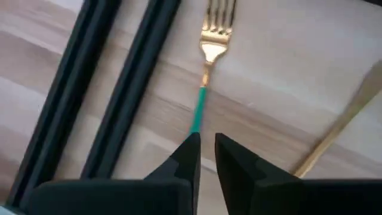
Query: Tell me how far the end effector's fingertips are from the gold fork at (210, 54).
A) 6.8 inches B) 3.8 inches
Result: B
